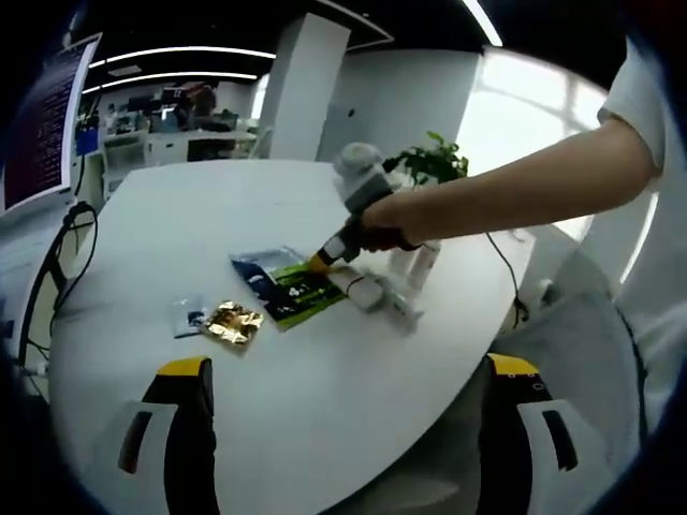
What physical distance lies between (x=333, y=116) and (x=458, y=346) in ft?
13.30

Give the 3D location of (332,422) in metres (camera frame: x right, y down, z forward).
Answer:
(-0.015, 0.159, 0.175)

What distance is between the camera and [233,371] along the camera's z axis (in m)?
0.19

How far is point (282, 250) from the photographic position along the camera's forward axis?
15.59 inches

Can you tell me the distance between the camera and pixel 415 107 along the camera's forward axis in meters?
2.40

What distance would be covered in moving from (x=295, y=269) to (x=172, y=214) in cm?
35.0

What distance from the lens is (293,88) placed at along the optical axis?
2220mm

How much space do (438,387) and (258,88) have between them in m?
7.24

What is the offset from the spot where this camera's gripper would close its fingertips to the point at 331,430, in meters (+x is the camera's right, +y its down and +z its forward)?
(-0.013, 0.113, 0.042)

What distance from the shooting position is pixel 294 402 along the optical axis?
0.18m

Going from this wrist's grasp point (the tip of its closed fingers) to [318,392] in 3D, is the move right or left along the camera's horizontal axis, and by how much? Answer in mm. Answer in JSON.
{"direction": "left", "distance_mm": 28}

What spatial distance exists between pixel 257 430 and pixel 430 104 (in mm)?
3147

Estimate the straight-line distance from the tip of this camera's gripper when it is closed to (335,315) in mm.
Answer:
179

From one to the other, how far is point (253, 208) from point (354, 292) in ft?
1.15

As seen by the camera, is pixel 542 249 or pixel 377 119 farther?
pixel 377 119

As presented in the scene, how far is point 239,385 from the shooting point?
0.592ft

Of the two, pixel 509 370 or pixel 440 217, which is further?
pixel 440 217

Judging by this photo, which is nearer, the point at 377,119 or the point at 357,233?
the point at 357,233

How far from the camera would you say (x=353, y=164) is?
0.25 metres

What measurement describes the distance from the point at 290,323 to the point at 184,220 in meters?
0.35

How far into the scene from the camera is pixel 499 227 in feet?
0.64

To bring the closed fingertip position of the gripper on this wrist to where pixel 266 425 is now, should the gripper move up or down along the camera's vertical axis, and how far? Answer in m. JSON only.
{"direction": "down", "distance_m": 0.104}

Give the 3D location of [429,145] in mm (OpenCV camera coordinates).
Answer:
(1003, -1357, 2428)

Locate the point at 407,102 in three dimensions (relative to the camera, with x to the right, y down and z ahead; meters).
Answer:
(0.792, -2.050, 2.462)

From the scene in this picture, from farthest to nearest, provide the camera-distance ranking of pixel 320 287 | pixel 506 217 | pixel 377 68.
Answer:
pixel 377 68
pixel 320 287
pixel 506 217

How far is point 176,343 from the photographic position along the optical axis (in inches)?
7.42

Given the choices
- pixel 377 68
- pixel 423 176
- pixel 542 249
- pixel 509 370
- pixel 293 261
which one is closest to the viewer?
pixel 509 370
